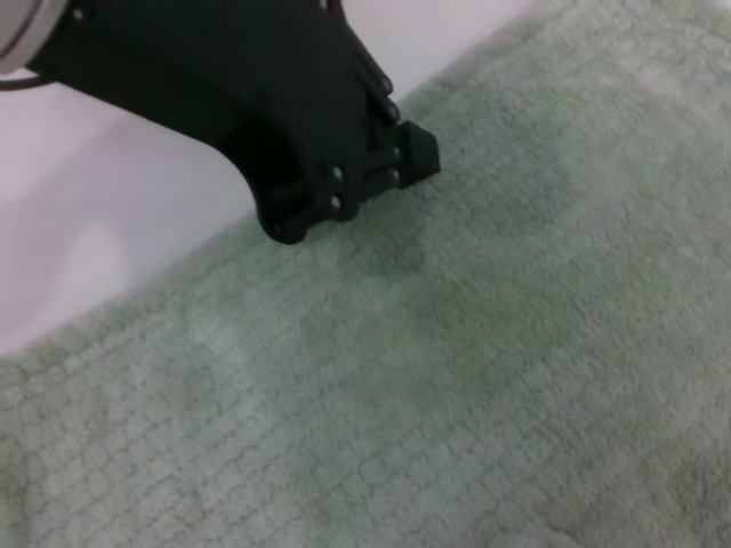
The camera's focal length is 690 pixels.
> Identify the one closer to the camera: the towel located at column 458, row 378 or the spot at pixel column 573, row 125.
A: the towel located at column 458, row 378 B: the spot at pixel column 573, row 125
A
> Identify the one closer to the camera: the spot at pixel column 592, row 331 or the spot at pixel column 575, row 22.
A: the spot at pixel column 575, row 22 B: the spot at pixel column 592, row 331
B
> Identify the one closer to the camera: the spot at pixel column 299, row 298 or the spot at pixel column 408, row 81.
A: the spot at pixel column 299, row 298 B: the spot at pixel column 408, row 81
A
> Identify the one closer to the camera: the spot at pixel column 503, row 448 or the spot at pixel column 151, row 151.
A: the spot at pixel column 503, row 448 B: the spot at pixel column 151, row 151
A
> What is the true 3D distance from the spot at pixel column 151, row 151 to the towel located at column 458, row 378?
A: 15.8 cm B: 26.5 cm
A
